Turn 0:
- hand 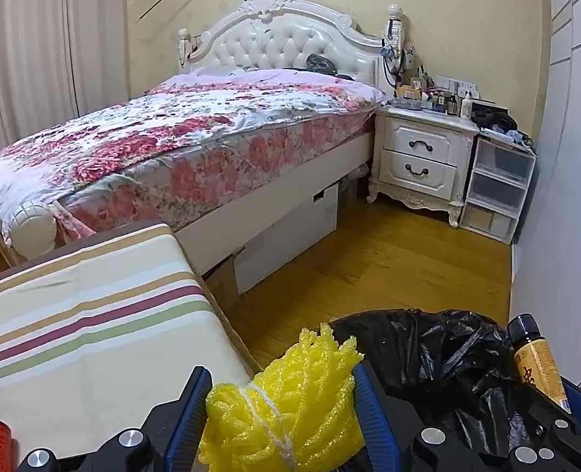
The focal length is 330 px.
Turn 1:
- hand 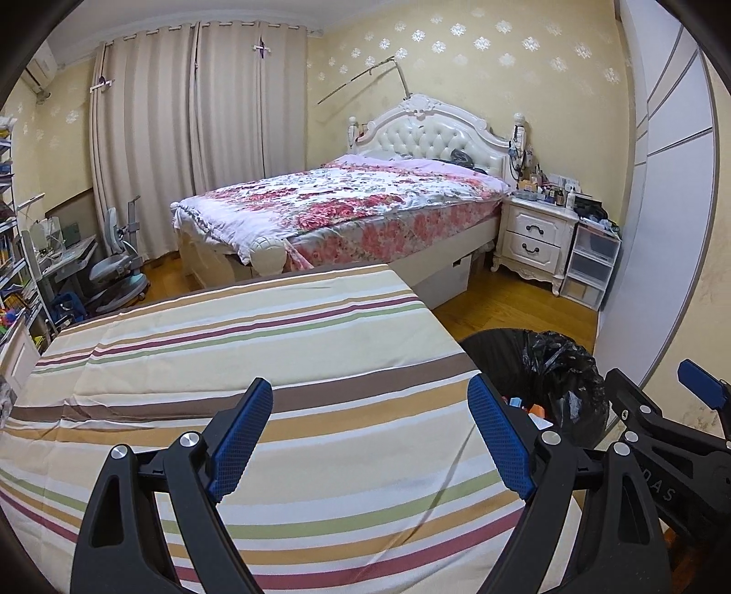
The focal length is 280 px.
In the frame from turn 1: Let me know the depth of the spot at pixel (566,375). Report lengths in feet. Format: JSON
{"answer_ft": 1.2}
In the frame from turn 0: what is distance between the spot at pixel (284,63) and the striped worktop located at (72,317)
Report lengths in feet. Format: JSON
{"answer_ft": 7.5}
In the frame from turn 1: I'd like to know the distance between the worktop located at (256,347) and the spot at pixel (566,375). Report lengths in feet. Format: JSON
{"answer_ft": 1.6}
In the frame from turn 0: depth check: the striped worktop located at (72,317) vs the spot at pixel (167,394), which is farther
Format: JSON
{"answer": "striped worktop located at (72,317)"}
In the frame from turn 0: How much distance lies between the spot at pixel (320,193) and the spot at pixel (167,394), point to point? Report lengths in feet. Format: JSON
{"answer_ft": 4.2}
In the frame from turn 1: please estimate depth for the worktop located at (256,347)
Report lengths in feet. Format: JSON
{"answer_ft": 1.0}
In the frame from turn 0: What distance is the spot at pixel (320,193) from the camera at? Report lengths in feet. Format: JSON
{"answer_ft": 4.6}
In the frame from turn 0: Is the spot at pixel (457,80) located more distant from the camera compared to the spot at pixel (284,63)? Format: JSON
{"answer": false}
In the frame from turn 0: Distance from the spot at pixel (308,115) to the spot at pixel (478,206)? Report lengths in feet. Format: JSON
{"answer_ft": 3.4}
